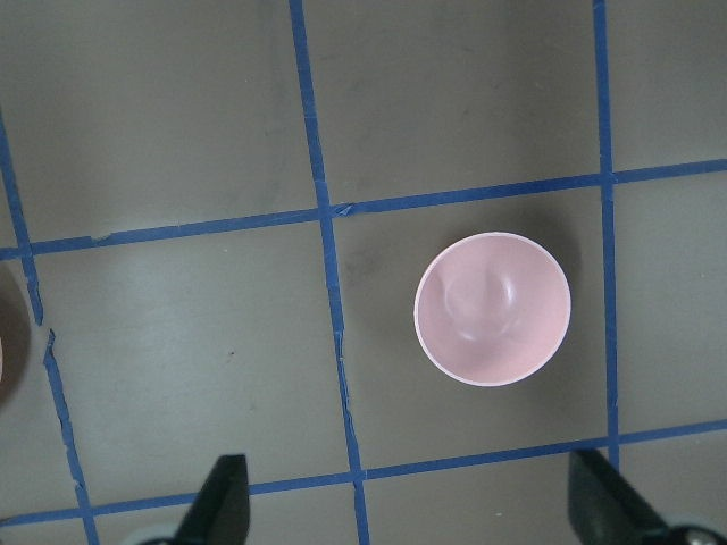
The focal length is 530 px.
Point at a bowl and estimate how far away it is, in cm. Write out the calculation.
Position in the image: (491, 310)
Opposite edges: (492, 233), (492, 386)
Span in pixels = 386 - 233 = 153 px
Physical span ~ 12.0 cm
Depth = focal length * physical span / span in pixels = 530 * 12.0 / 153 = 41.6 cm
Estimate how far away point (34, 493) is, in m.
0.46
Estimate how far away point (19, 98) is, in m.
0.40
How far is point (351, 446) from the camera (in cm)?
46.8
